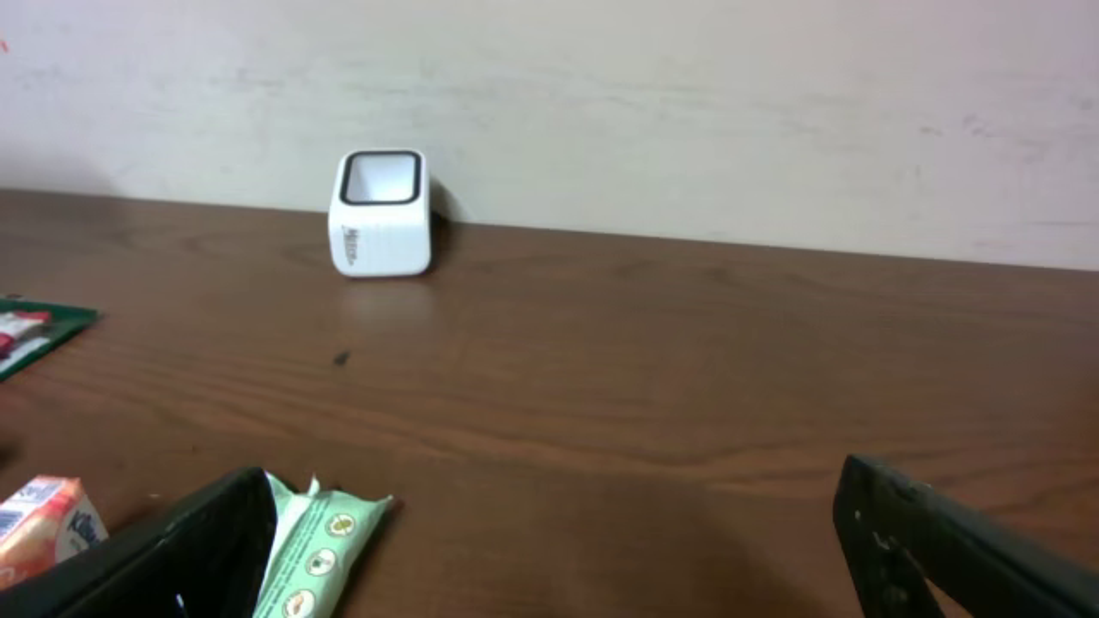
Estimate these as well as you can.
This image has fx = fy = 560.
### need width of the white barcode scanner
No need to be exact.
9 centimeters

